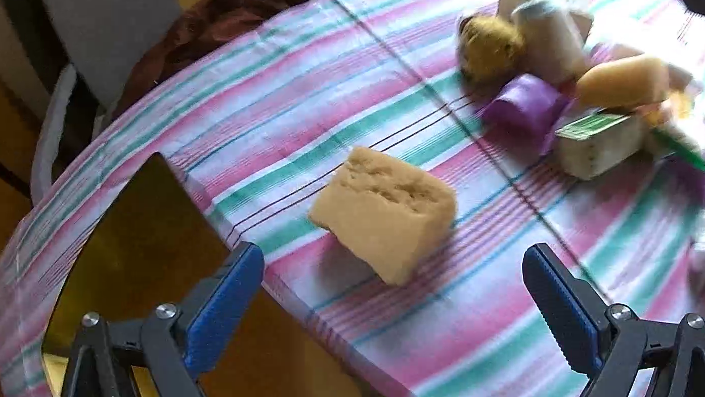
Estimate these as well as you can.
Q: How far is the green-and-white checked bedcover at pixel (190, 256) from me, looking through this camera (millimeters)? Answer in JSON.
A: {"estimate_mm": null}
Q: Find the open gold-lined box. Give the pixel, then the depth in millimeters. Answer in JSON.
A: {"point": [140, 253], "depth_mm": 188}
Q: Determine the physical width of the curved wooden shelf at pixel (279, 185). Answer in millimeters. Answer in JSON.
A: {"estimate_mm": null}
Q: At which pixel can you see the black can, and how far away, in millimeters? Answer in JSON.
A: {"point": null, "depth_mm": null}
